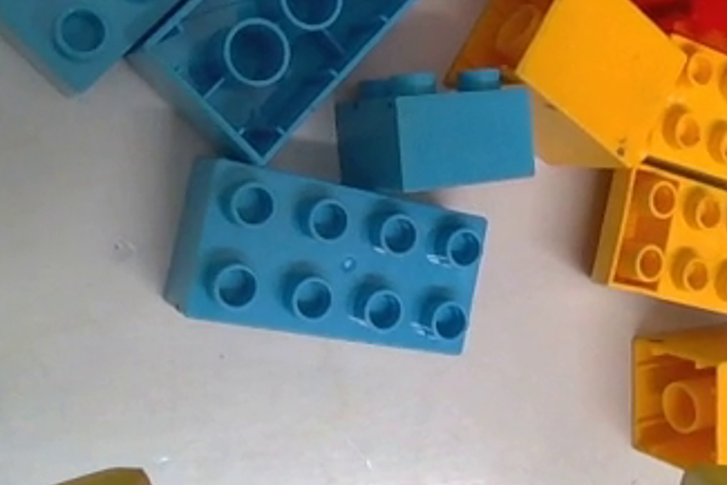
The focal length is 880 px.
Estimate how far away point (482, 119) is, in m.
0.18
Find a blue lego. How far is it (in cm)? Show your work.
Location: (289, 253)
Endpoints: (179, 231), (472, 296)
Span in the image = sqrt((472 - 179)**2 + (296 - 231)**2) = 300 px
Actual span ~ 6.5 cm
Distance = focal length * actual span / span in the image = 880 * 6.5 / 300 = 19.1 cm
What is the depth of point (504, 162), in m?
0.18
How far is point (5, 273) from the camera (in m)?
0.17
